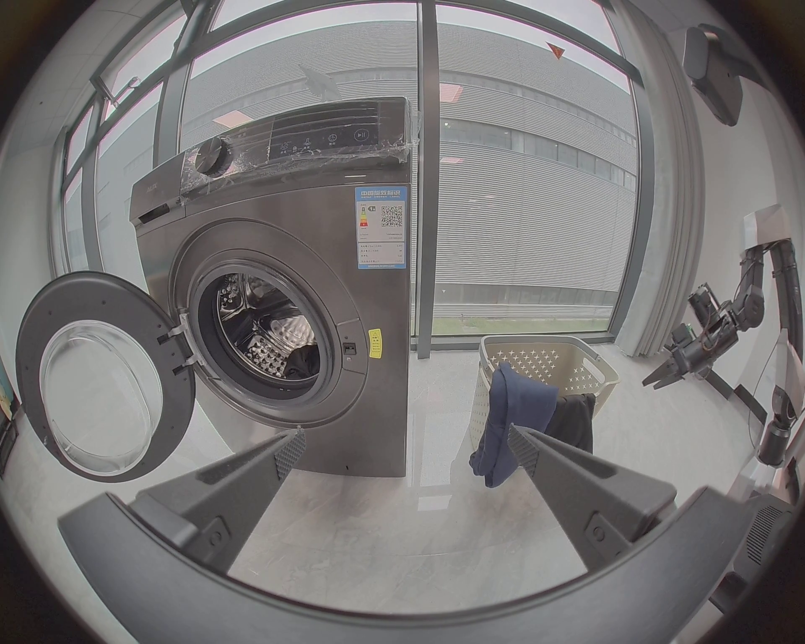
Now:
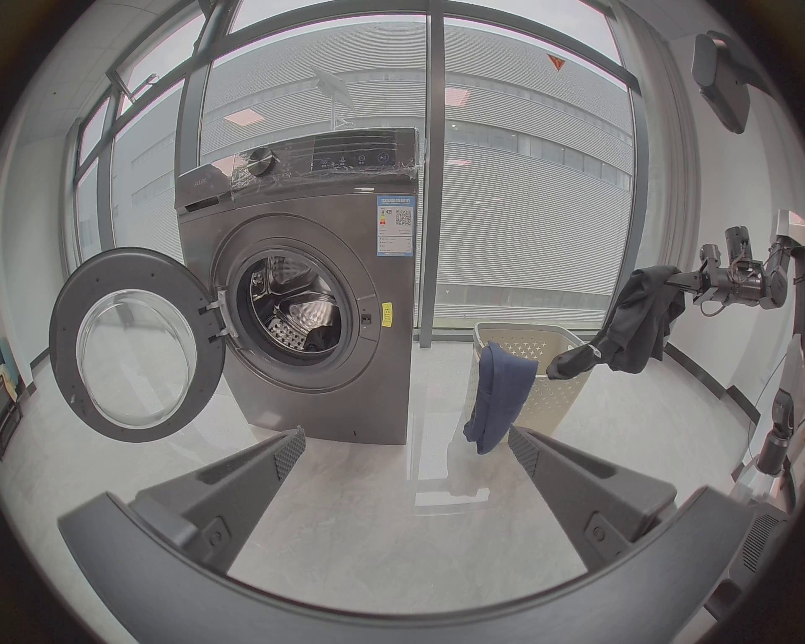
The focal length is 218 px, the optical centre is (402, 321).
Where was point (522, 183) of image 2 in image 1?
[524, 178]
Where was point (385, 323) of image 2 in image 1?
[373, 354]
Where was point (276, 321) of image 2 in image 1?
[256, 339]
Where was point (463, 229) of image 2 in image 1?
[458, 228]
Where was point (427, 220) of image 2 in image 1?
[422, 219]
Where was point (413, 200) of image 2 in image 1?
[405, 192]
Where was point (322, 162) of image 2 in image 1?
[281, 147]
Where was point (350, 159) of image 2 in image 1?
[317, 140]
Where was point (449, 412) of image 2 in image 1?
[452, 434]
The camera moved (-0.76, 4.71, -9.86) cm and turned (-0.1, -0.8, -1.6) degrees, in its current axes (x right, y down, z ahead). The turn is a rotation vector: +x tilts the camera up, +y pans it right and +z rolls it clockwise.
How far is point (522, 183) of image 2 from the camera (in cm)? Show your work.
Match in image 1: (524, 178)
Lens distortion: too large to triangulate
Estimated depth ≈ 96.6 cm
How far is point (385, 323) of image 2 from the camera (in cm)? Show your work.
Match in image 1: (373, 354)
Lens distortion: small
With the camera's turn undone = (373, 354) rotated by (0.1, 0.8, 1.6) degrees = (375, 353)
Disparity in y = 353 − 323 = 30 px
Pixels from centre = 353 − 321 = 32 px
Depth = (focal length × move down − pixels from centre × move ahead) / disparity = (218 × 4.71 − 32 × (-9.86)) / 30 = (1026.78 − (-315.52)) / 30 = 1342.3 / 30 = 44.7 cm
